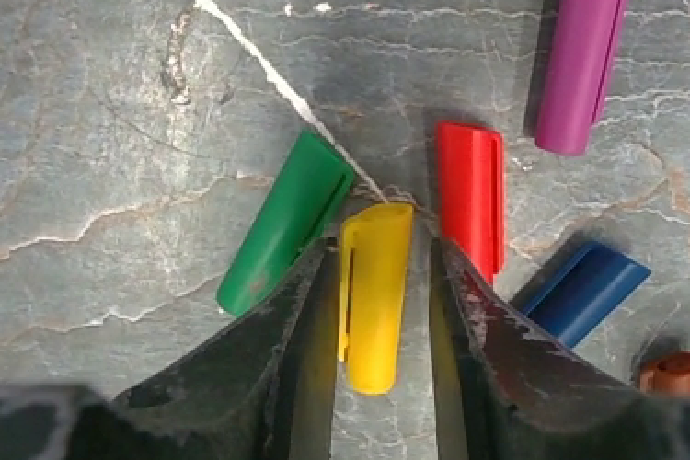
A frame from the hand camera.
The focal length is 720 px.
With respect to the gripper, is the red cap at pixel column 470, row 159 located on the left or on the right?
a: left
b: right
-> b
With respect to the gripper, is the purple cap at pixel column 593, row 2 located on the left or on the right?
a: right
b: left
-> a
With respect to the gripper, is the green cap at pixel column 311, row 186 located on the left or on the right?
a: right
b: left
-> b
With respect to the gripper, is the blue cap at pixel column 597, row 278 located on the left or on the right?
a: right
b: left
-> a
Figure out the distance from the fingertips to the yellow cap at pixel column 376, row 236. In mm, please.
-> 5 millimeters
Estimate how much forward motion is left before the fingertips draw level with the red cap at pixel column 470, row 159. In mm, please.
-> 13 millimeters
